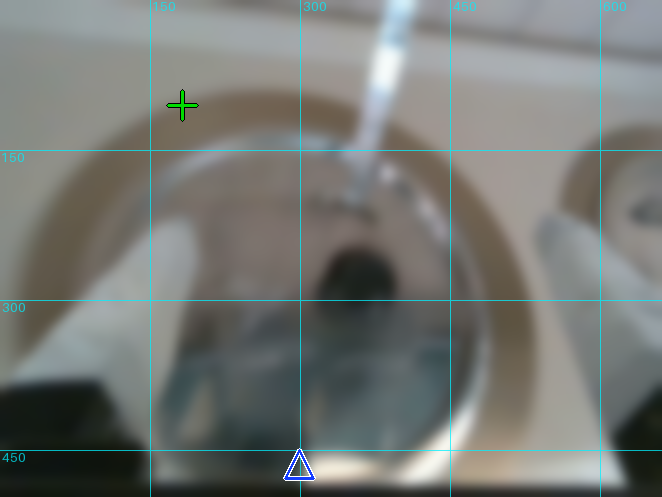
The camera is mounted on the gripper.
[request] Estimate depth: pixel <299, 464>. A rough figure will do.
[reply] approximately 24 centimeters
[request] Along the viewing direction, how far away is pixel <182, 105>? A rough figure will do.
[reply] approximately 31 centimeters
